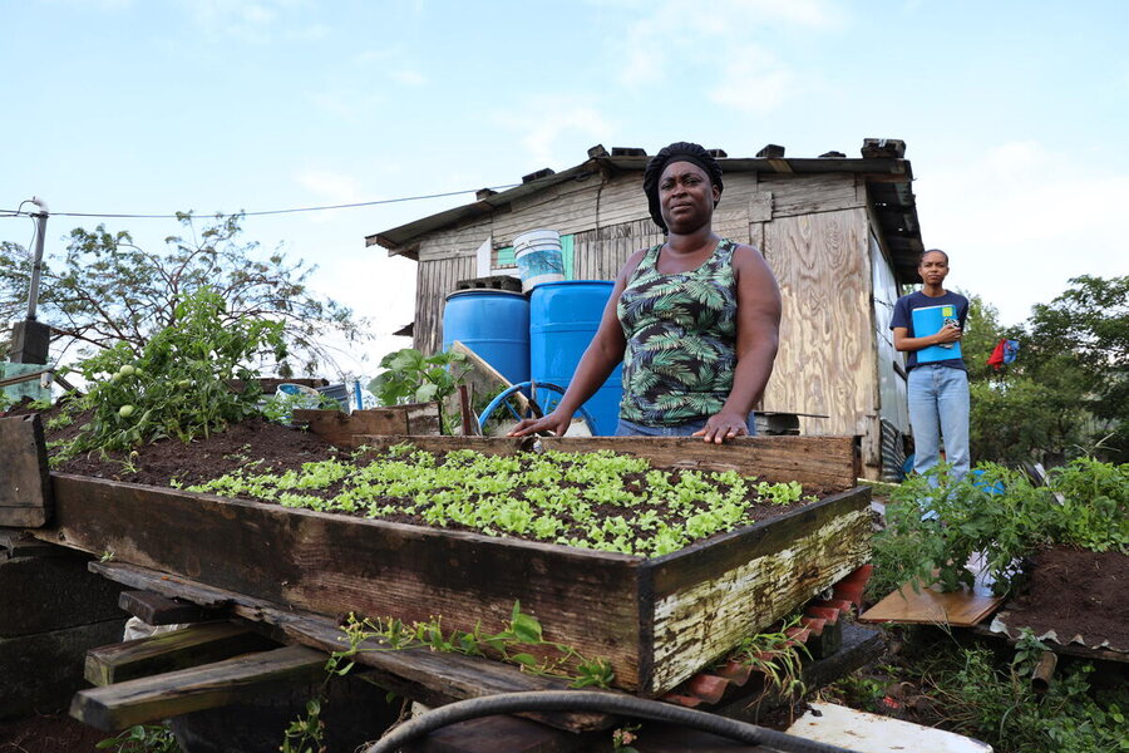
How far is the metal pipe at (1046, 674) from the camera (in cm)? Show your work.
Edge pixels: (1052, 650), (1036, 691)
Physical span ≈ 15.3 cm
Span in the image = √((1052 - 1036)² + (691 - 650)²) = 44 px
Focal length ≈ 690 px
Distance from the camera = focal length × physical span / span in the image = 690 × 15.3 / 44 = 239.9 cm
